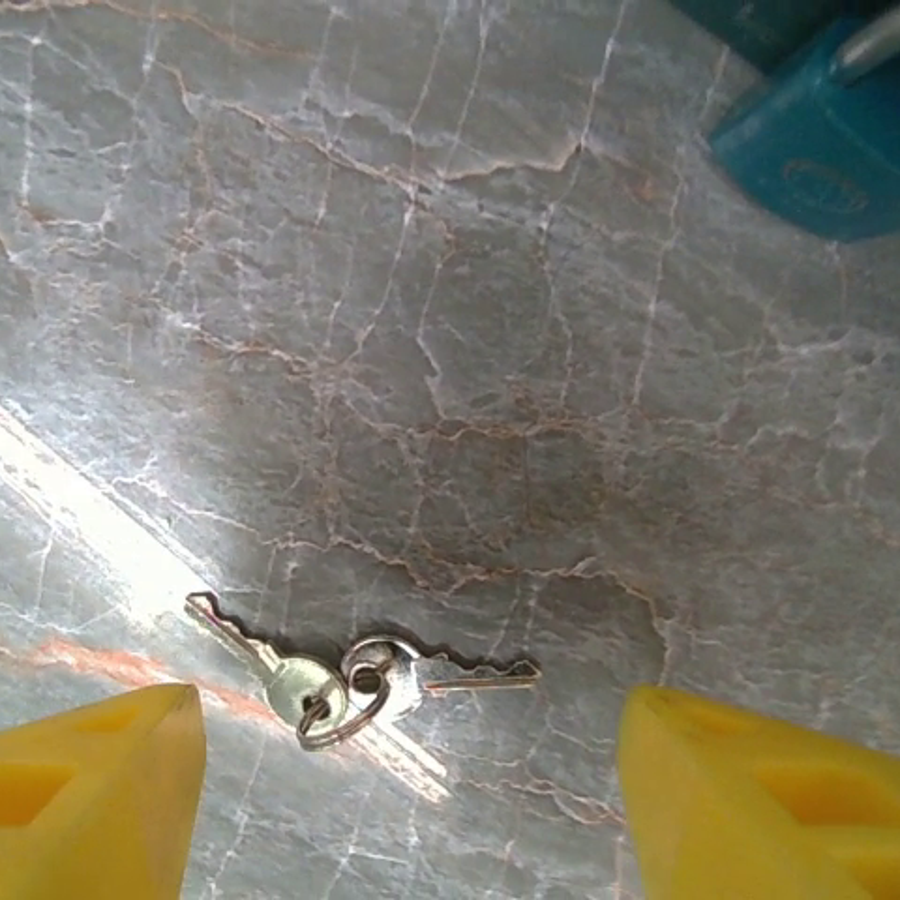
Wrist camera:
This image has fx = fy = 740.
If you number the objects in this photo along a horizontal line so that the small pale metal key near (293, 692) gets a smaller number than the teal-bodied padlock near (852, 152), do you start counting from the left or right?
left

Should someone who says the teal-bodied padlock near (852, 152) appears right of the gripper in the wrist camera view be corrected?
no

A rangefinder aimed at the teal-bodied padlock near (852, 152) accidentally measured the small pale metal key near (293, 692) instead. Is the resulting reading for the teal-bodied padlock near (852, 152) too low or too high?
too high

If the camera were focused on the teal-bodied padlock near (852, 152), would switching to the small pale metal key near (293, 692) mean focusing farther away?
yes

